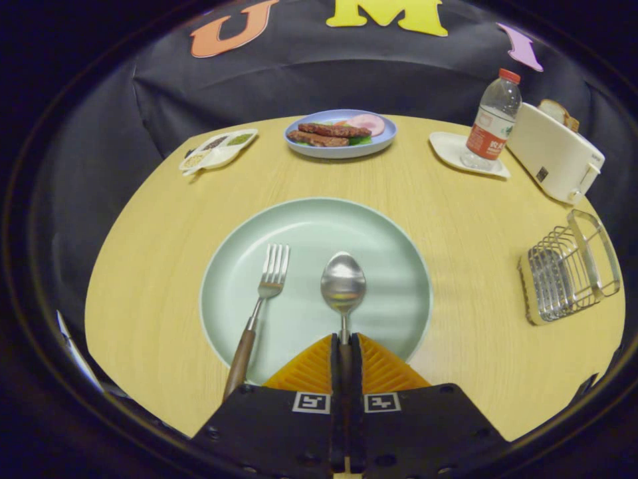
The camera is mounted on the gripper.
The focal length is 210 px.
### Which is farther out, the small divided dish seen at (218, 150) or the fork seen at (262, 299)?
The small divided dish

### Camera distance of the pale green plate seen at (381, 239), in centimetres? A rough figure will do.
20 centimetres

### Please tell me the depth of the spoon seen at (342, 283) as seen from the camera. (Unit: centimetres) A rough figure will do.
17 centimetres

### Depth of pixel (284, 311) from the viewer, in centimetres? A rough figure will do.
18 centimetres

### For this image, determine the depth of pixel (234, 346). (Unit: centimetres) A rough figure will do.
15 centimetres

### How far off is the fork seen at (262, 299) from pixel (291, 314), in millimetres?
29 millimetres

